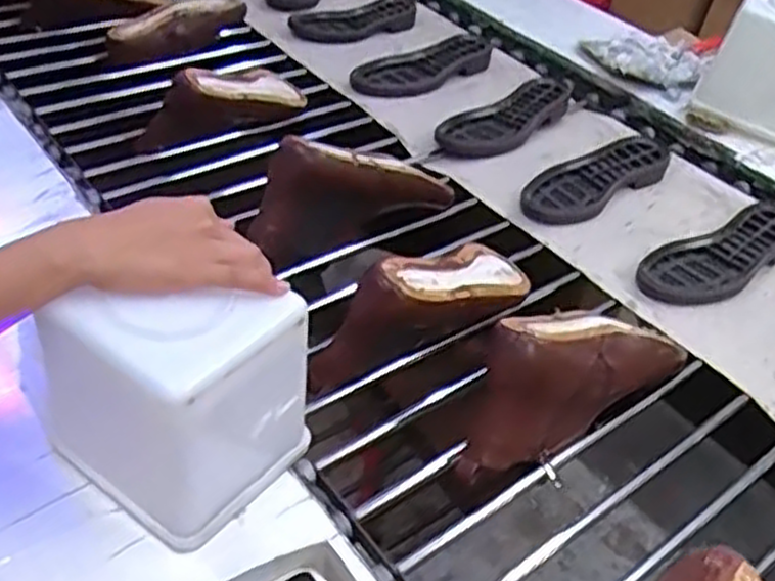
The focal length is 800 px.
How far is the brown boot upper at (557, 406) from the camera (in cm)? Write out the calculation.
Edge pixels: (459, 478), (670, 338)
Real size ≈ 23.5 cm
Size in the image = √((670 - 459)² + (478 - 338)²) = 253 px
Distance from the camera = focal length × real size / size in the image = 800 × 23.5 / 253 = 74.3 cm
